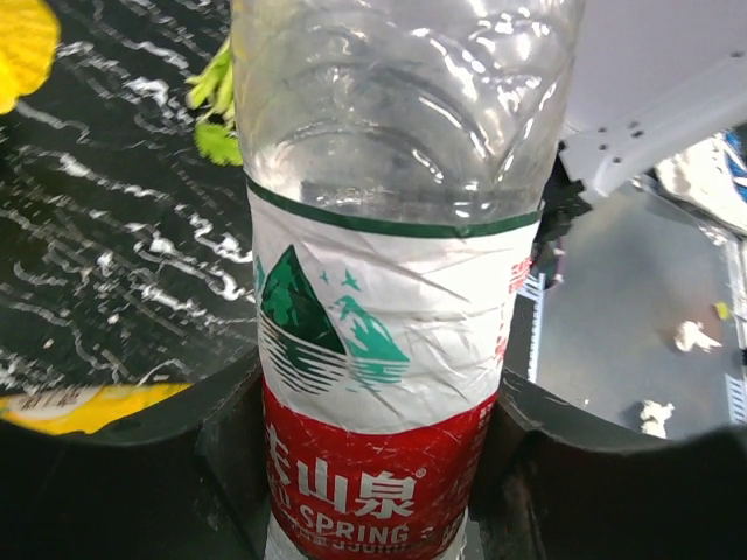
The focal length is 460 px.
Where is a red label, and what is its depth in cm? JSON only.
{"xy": [354, 495], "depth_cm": 8.5}
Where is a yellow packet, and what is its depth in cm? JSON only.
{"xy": [76, 408], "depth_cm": 30.2}
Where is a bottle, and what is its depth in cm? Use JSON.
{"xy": [398, 121], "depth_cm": 6.4}
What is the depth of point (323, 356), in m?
0.075
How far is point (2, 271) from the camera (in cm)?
36.8
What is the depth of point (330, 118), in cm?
6.6
